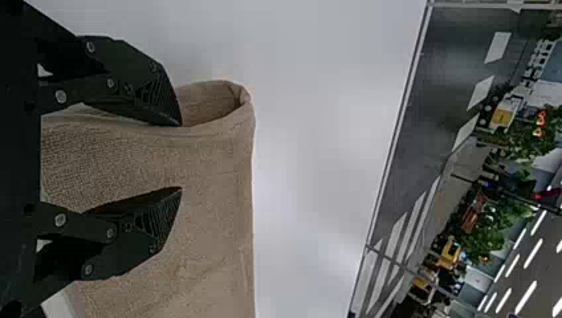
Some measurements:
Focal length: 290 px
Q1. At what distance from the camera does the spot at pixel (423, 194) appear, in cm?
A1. About 552.5 centimetres from the camera.

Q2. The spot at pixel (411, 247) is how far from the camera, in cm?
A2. Approximately 655.6 centimetres.

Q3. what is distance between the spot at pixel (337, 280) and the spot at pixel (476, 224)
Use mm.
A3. 11592 millimetres or so.

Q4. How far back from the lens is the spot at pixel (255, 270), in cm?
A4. 43.0 centimetres, roughly.

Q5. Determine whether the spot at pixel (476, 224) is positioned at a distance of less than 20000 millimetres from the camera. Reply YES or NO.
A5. YES

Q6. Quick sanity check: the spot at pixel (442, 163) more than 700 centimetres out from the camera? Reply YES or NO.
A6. NO

